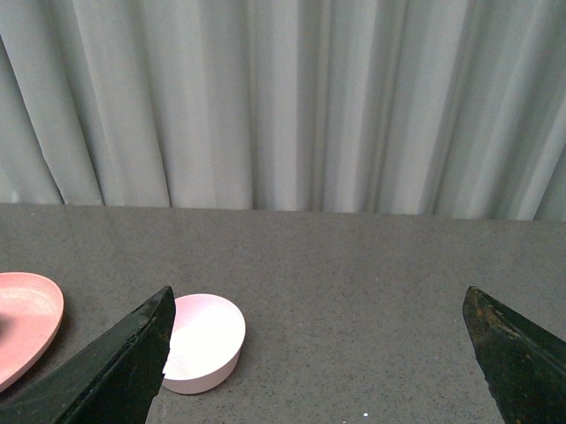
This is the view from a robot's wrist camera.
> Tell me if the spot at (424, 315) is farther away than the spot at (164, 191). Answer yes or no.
no
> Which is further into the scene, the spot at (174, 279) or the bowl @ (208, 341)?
spot at (174, 279)
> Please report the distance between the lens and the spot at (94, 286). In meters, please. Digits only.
0.537
